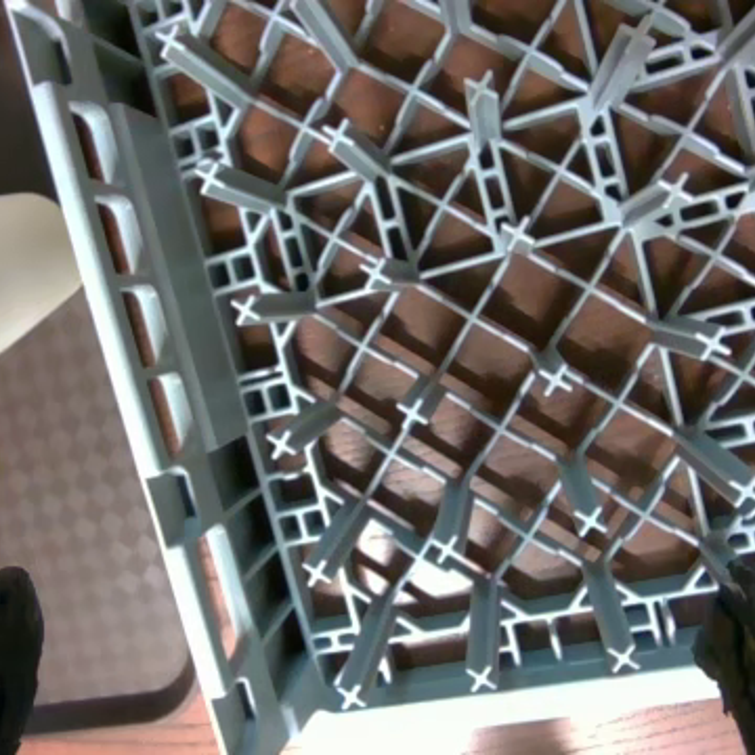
(1) What's the lateral misalignment of the grey rack at pixel (334, 265) relative to the jaws? In millimetres, please.
Solution: 16 mm to the left
(2) Work out how far the grey rack at pixel (334, 265) is from the camera's viewpoint. In millimetres, please.
Solution: ~336 mm
